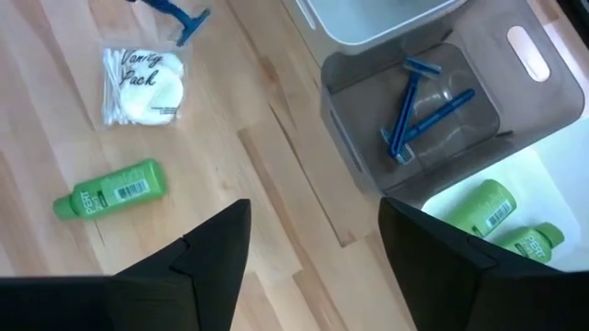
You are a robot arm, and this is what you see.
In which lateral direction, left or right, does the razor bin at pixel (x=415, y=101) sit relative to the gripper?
Right.
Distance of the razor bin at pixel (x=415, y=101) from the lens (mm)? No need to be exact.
322 millimeters.
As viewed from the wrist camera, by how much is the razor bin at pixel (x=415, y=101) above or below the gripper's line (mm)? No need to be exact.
6 millimeters up.
